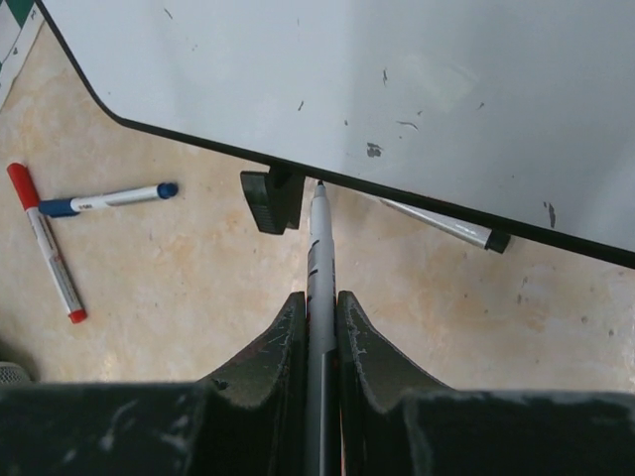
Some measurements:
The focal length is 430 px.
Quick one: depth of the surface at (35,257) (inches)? 14.3 in
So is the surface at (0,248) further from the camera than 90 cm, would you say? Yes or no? no
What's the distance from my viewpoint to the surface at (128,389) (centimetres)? 3.5 cm
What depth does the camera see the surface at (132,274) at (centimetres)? 30.2 cm
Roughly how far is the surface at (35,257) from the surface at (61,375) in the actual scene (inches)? 3.9 in
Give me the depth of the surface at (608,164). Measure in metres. 0.121 m
